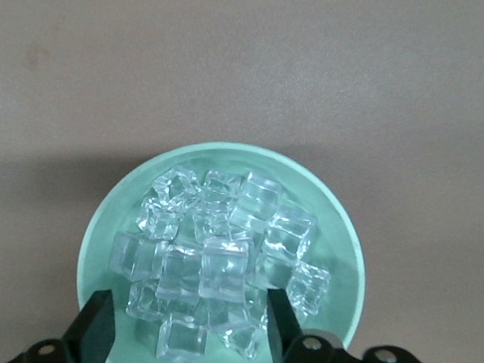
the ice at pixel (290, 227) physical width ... 2.4 centimeters.
